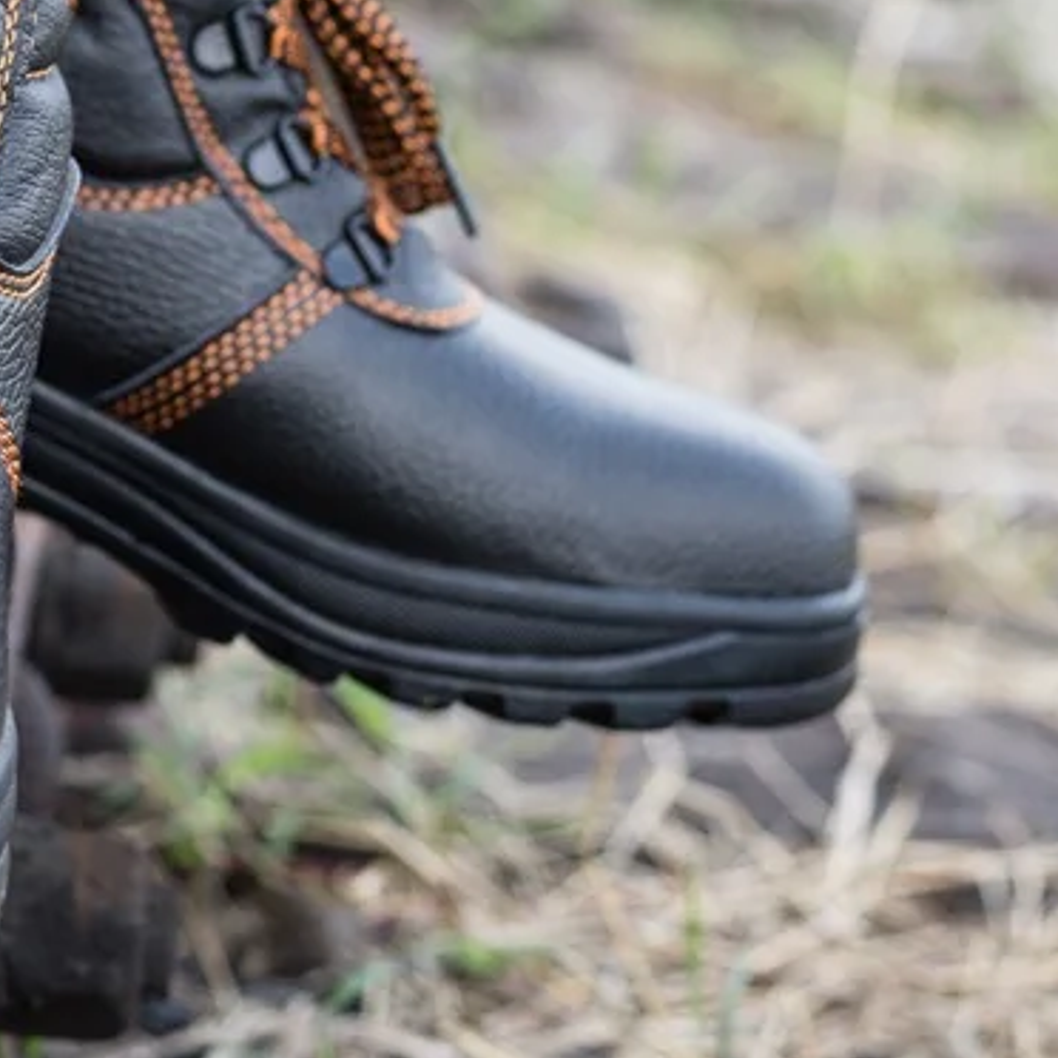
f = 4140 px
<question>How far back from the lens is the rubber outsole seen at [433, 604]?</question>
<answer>It's about 81.1 centimeters away.</answer>
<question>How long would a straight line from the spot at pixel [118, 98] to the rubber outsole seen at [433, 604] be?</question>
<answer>Roughly 11.7 centimeters.</answer>
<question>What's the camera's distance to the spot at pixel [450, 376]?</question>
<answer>Around 81.8 centimeters.</answer>
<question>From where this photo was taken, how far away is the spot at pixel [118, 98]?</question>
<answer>Estimated at 81.1 centimeters.</answer>
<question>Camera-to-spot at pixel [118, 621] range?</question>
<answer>Roughly 87.5 centimeters from the viewpoint.</answer>
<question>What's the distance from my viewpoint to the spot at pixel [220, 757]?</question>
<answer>It's about 92.2 centimeters away.</answer>
